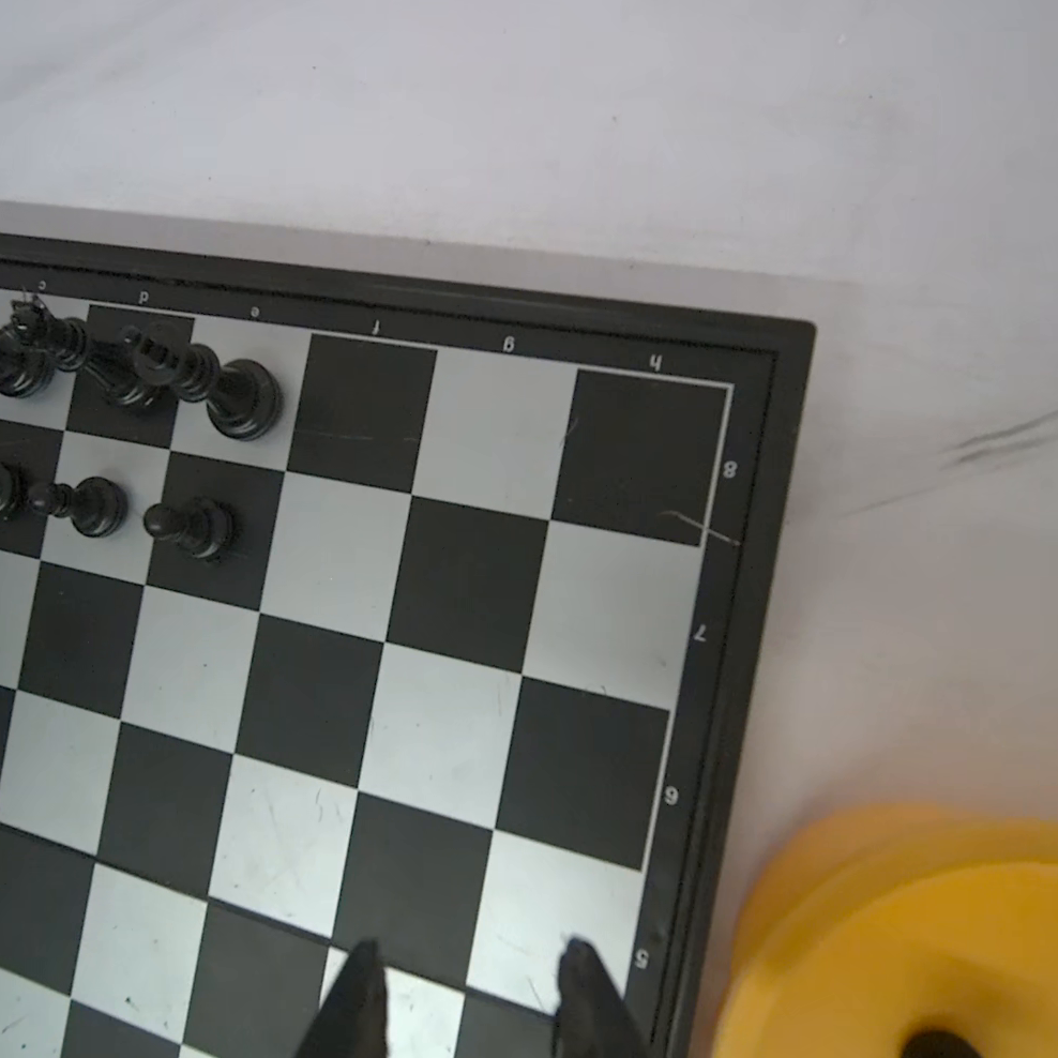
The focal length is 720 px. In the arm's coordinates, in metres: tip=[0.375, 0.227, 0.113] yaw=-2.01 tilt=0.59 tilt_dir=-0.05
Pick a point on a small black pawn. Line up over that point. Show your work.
Small black pawn: at (195, 528)
Where the gripper would land: (539, 825)
Error right in the picture ≈ -0.085 m
Error up in the picture ≈ 0.068 m
Picture right, in the arm's axes = (cos(yaw), sin(yaw)) = (cos(-2.01), sin(-2.01)) = (-0.425, -0.905)
Picture up, in the arm's axes = (-sin(yaw), cos(yaw)) = (0.905, -0.425)
Move = error right × picture right + error up × picture up = -0.085 × (-0.425, -0.905) + 0.068 × (0.905, -0.425) = (0.098, 0.048) m
Goal = tip + move = (0.375, 0.227) + (0.098, 0.048) = (0.473, 0.275) m
Distance to move = √(0.098² + 0.048²) = 0.109 m
Lined up before the move (within 0.02 m)? 0.109 ≥ 0.02, so no
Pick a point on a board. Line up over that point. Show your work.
Board: at (80, 777)
Where the gripper would land: (539, 825)
Error right in the picture ≈ -0.128 m
Error up in the picture ≈ 0.005 m
Picture right, in the arm's axes = (cos(yaw), sin(yaw)) = (cos(-2.01), sin(-2.01)) = (-0.425, -0.905)
Picture up, in the arm's axes = (-sin(yaw), cos(yaw)) = (0.905, -0.425)
Move = error right × picture right + error up × picture up = -0.128 × (-0.425, -0.905) + 0.005 × (0.905, -0.425) = (0.059, 0.114) m
Goal = tip + move = (0.375, 0.227) + (0.059, 0.114) = (0.434, 0.341) m
Distance to move = √(0.059² + 0.114²) = 0.128 m
Lined up before the move (within 0.02 m)? 0.128 ≥ 0.02, so no
